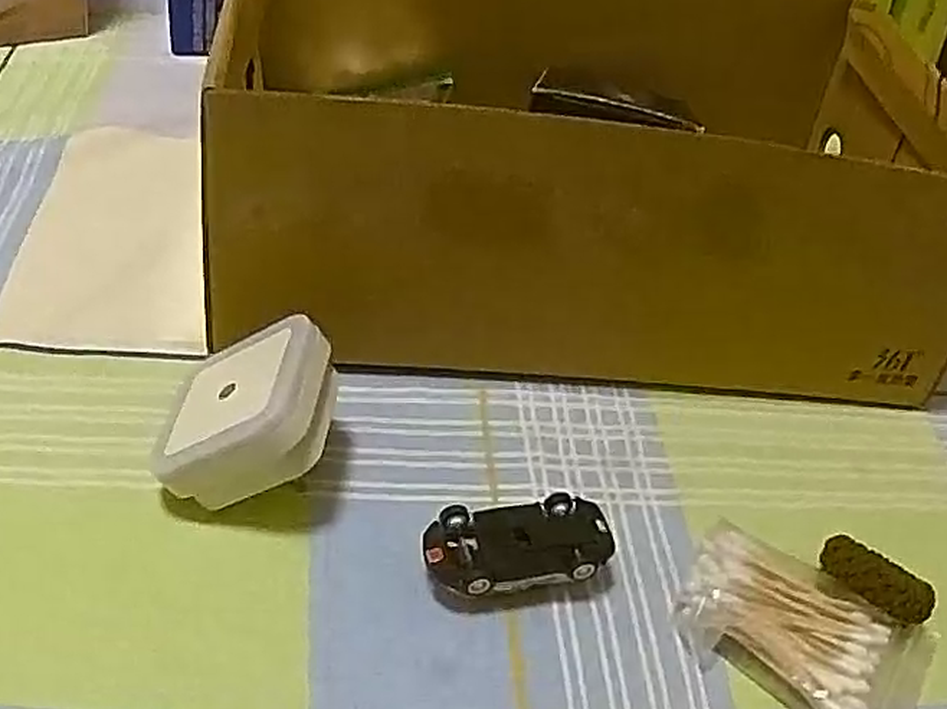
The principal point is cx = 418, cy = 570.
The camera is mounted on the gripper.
[request] What is the position of the white square night-light expressed in the camera frame? Axes: x right, y down, z forward. Answer in cm.
[reply] (-4.4, -2.9, 35.3)
[request] Please state where the black toy car is relative to the camera as three numbers (x, y, z) in cm, using axes x right, y down, z forward.
[reply] (4.7, 1.0, 36.7)
